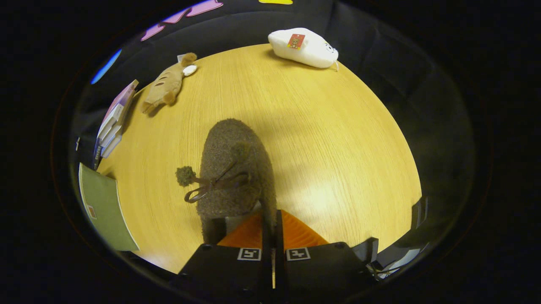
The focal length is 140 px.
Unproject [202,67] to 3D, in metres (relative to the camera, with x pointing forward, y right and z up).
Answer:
(0.305, -0.229, 0.329)

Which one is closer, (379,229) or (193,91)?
(379,229)

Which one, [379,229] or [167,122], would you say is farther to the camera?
[167,122]

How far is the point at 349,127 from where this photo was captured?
0.716 ft

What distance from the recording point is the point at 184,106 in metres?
0.250

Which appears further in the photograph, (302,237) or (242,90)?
(242,90)

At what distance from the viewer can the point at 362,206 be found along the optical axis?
0.178m

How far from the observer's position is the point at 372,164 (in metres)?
0.197

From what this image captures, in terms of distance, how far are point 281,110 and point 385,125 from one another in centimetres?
22.6

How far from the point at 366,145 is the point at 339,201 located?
121mm

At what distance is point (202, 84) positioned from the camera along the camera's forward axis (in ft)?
0.891

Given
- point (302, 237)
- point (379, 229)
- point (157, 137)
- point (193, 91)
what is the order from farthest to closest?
1. point (193, 91)
2. point (157, 137)
3. point (379, 229)
4. point (302, 237)

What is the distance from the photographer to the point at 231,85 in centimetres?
26.1

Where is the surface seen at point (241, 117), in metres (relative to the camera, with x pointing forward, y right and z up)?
(0.231, -0.057, 0.082)

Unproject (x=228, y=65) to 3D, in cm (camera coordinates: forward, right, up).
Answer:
(29.4, -13.0, 30.0)

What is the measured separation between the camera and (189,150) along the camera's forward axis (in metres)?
0.214

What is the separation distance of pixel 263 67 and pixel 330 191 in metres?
0.350

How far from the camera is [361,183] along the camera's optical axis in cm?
18.9

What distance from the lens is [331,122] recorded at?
0.732 feet

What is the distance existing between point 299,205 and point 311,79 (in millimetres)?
295

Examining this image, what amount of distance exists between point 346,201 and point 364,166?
0.072 m

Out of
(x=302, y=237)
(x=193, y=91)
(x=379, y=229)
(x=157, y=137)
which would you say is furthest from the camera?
(x=193, y=91)

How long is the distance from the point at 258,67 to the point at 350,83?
23.5cm
